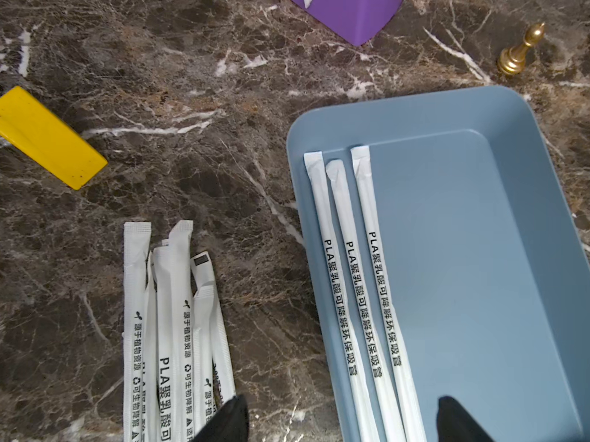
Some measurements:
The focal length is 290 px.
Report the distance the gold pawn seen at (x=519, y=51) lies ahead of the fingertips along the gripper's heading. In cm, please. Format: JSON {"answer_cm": 24.0}
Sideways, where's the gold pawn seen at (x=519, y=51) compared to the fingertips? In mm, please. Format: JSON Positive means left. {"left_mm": -165}
